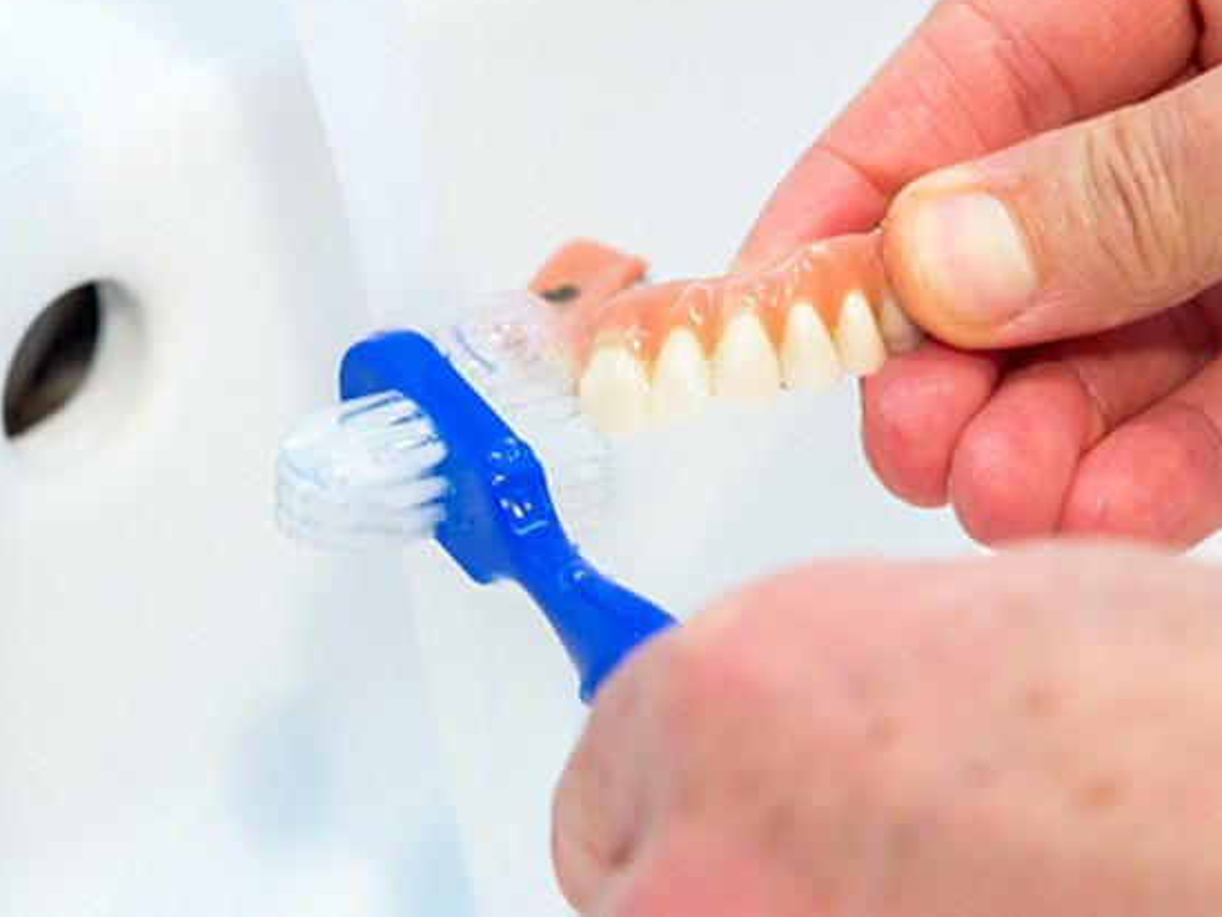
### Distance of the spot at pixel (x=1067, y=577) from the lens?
roughly 31 cm

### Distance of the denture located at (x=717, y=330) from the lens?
roughly 44 cm

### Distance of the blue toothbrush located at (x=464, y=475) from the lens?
roughly 42 cm

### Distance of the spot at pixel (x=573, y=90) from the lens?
roughly 51 cm

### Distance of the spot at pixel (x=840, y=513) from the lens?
roughly 56 cm

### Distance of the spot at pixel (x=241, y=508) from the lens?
roughly 50 cm

